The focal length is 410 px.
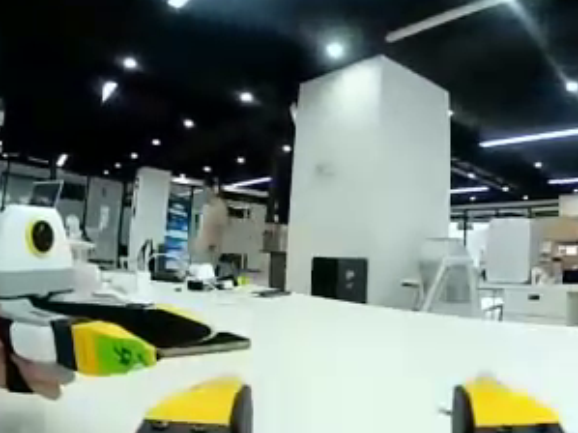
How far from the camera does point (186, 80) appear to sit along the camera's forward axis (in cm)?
413.0

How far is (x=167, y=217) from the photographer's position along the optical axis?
5585 mm

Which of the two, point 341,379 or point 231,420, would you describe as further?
point 341,379

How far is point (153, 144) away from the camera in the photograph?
17.990 feet

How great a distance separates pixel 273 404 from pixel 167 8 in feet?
10.84

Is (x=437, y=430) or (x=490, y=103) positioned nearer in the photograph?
(x=437, y=430)

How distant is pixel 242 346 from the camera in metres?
0.63

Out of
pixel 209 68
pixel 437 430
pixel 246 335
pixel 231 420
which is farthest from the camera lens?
pixel 209 68

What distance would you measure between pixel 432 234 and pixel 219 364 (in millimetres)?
3104

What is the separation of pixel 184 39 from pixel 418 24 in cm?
205.7

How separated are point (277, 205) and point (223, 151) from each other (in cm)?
147.5

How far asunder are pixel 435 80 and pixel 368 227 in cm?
187.4

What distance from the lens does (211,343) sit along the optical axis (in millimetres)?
612

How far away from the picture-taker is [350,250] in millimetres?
3049

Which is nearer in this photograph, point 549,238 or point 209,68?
point 549,238

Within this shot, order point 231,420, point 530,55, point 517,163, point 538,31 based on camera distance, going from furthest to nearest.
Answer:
point 517,163 > point 530,55 > point 538,31 > point 231,420

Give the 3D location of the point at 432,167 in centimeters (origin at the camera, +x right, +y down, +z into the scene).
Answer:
(124.9, -42.8, 340.3)

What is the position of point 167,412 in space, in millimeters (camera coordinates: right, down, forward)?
(-35, 54, 100)

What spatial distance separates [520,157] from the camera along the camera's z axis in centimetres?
494.0

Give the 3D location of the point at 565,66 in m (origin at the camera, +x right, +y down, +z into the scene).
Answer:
(2.586, -1.414, 3.021)

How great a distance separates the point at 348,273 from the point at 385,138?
1.09 meters

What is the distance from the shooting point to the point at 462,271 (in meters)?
2.51

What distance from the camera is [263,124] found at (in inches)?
199.05
